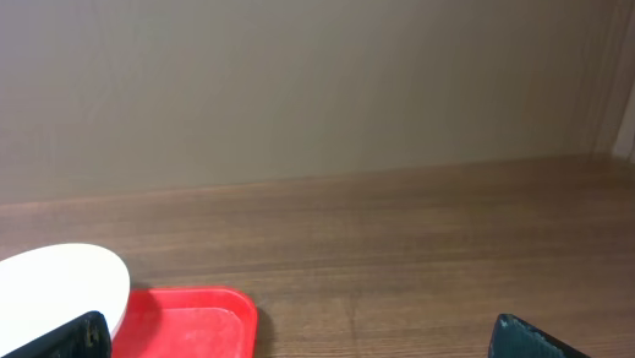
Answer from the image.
How far would I have to move to get from pixel (597, 110) to pixel (404, 96) in a straight line? In cm, please.
Answer: 31.1
Estimate how far from the lens pixel (404, 96) is. In cm, please.
Answer: 59.3
nearer the camera? pixel (404, 248) or pixel (268, 103)
Answer: pixel (404, 248)
Give me the depth of pixel (483, 65). In cm, please.
Answer: 58.6
How far into the scene is pixel (431, 270), counting from the camera? In cm, please.
Answer: 40.6
How much farther from the camera is pixel (597, 110) than pixel (40, 356)? In cm, please.
Answer: 56.6
